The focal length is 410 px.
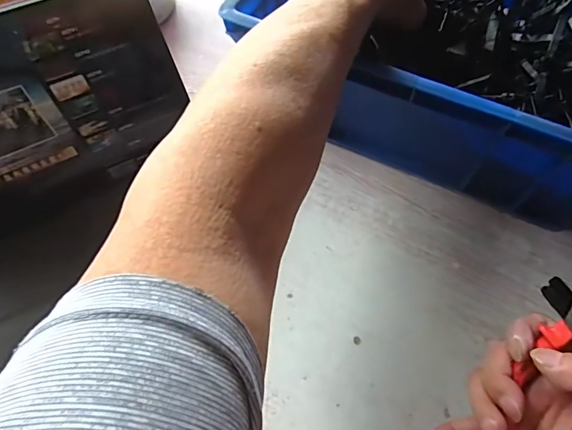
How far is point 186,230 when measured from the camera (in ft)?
0.53

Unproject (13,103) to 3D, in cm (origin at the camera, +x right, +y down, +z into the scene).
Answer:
(-19.9, -8.4, 31.7)

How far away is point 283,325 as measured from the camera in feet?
1.15

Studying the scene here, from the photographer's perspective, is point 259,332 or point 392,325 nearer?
point 259,332

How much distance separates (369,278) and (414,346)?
6.4 centimetres

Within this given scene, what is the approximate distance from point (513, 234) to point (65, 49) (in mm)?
400

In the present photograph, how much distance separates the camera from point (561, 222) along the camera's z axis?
0.36 m

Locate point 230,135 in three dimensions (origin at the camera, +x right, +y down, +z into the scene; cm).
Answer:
(-2.4, -3.5, 18.1)

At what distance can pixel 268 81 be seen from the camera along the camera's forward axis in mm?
205

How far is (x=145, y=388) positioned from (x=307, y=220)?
26.7cm

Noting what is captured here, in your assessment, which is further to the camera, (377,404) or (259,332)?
(377,404)

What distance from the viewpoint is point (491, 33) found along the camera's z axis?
37.5 cm

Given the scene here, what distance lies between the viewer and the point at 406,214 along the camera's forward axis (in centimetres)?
38.1

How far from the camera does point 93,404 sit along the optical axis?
0.415 feet

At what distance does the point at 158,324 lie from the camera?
5.63 inches

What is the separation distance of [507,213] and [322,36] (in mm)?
254

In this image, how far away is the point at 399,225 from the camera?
1.236ft

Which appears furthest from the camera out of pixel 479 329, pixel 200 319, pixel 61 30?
pixel 479 329

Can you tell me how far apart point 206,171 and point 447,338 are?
26.4 cm

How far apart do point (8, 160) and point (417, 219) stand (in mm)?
346

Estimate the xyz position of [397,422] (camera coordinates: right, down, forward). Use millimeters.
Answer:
(85, 153, 315)

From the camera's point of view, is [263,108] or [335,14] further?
[335,14]

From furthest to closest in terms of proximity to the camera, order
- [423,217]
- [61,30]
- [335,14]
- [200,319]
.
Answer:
1. [423,217]
2. [61,30]
3. [335,14]
4. [200,319]
